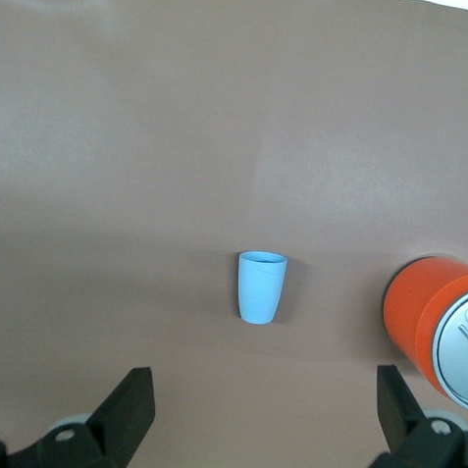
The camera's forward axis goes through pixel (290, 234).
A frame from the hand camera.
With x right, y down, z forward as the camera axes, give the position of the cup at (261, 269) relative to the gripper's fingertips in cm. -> [-3.4, -0.6, 41.9]
